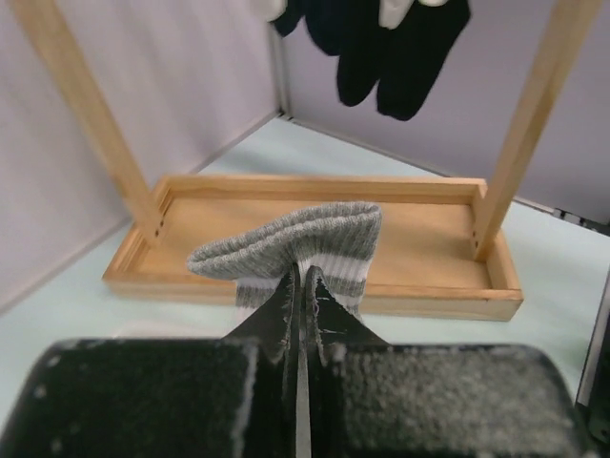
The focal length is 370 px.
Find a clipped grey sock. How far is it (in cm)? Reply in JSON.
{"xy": [334, 236], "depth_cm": 13.6}
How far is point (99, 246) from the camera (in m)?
0.64
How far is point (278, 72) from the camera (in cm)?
86.6
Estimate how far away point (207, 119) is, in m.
0.77
